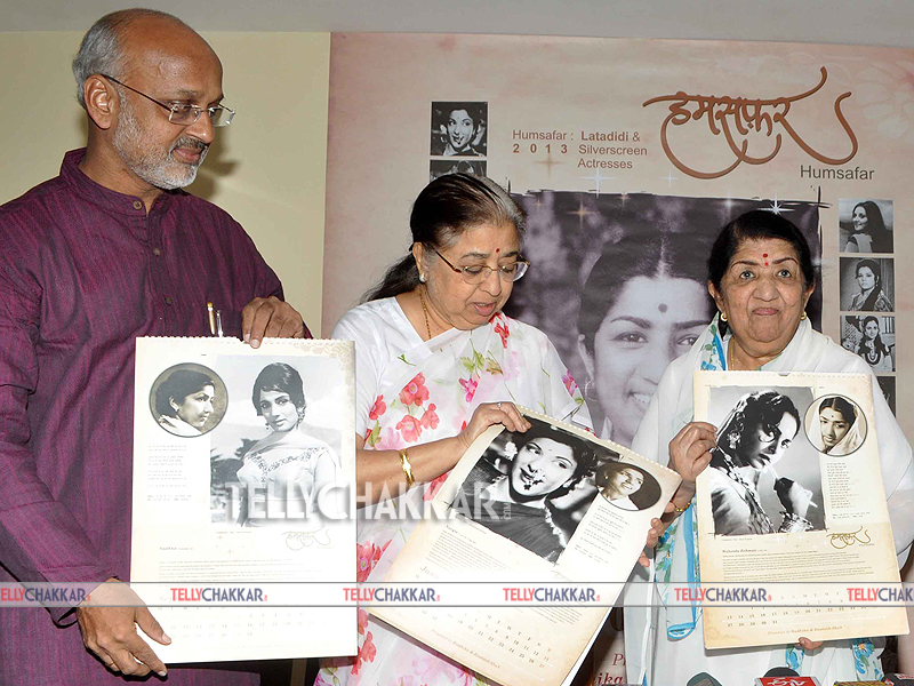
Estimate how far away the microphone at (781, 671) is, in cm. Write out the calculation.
Edge pixels: (764, 674), (798, 673)
Real span parallel to the image plane ≈ 9.0 cm
Apparent span = √((798 - 764)² + (674 - 673)²) = 34 px
Focal length ≈ 830 px
Distance = focal length × real span / apparent span = 830 × 9.0 / 34 = 219.7 cm
